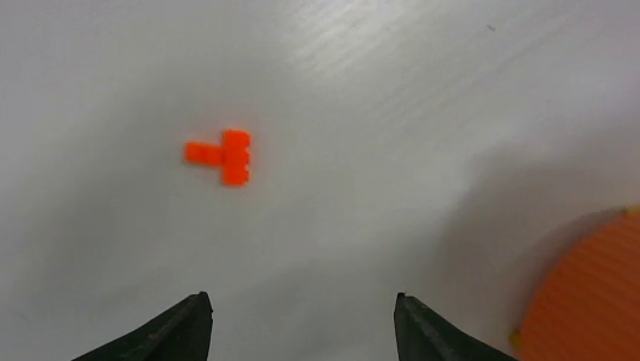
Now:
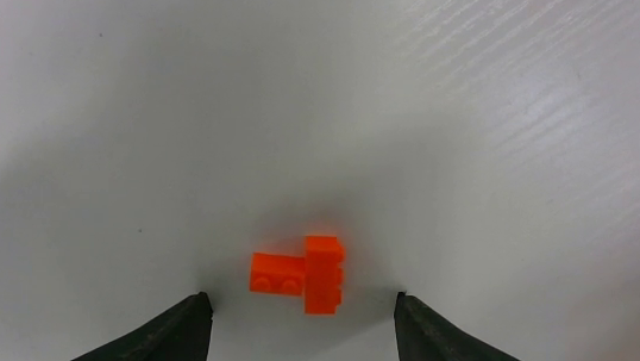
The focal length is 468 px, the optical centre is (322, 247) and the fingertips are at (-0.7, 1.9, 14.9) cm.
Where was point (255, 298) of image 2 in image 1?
[186, 170]
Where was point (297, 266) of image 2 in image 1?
[217, 151]
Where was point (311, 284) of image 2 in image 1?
[226, 162]
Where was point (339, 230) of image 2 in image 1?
[247, 127]
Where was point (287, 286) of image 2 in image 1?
[209, 163]
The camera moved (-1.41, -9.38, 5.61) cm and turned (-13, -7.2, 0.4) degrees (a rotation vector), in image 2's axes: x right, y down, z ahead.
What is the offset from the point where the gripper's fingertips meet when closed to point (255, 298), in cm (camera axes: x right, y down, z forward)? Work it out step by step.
In image 1: (186, 170)
Lens distortion: small
Without the rotation = (186, 170) rotated by (13, 7.2, -0.4) degrees = (240, 59)
Parallax in y = 59 - 298 = -239 px
Pixels from centre = 59 - 247 = -188 px
Depth = (focal length * move down - pixels from centre * move ahead) / parallax = (468 * (-9.38) - (-188) * 5.61) / (-239) = (-4389.84 - (-1054.68)) / (-239) = -3335.16 / (-239) = 14.0 cm
Right of the camera = (x - centre x) * depth / focal length = (255 - 322) * 14.0 / 468 = -2.0 cm
Down from the camera = (y - centre y) * depth / focal length = (298 - 247) * 14.0 / 468 = 1.5 cm
From the fingertips = (right, down, depth) - fingertips = (-2.0, 1.5, 14.0) - (-0.7, 1.9, 14.9) = (-1.3, -0.4, -0.9) cm
Is that point where the fingertips would close? yes
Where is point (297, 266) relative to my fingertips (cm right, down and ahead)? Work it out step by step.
In image 1: (217, 151)
Lens distortion: small
Without the rotation = (217, 151) rotated by (13, 7.2, -0.4) degrees = (271, 37)
Parallax in y = 37 - 266 = -229 px
Pixels from centre = 37 - 247 = -210 px
Depth = (focal length * move down - pixels from centre * move ahead) / parallax = (468 * (-9.38) - (-210) * 5.61) / (-229) = (-4389.84 - (-1178.1)) / (-229) = -3211.74 / (-229) = 14.0 cm
Right of the camera = (x - centre x) * depth / focal length = (297 - 322) * 14.0 / 468 = -0.7 cm
Down from the camera = (y - centre y) * depth / focal length = (266 - 247) * 14.0 / 468 = 0.6 cm
From the fingertips = (right, down, depth) - fingertips = (-0.7, 0.6, 14.0) - (-0.7, 1.9, 14.9) = (0.0, -1.3, -0.9) cm
Is that point where the fingertips would close? maybe
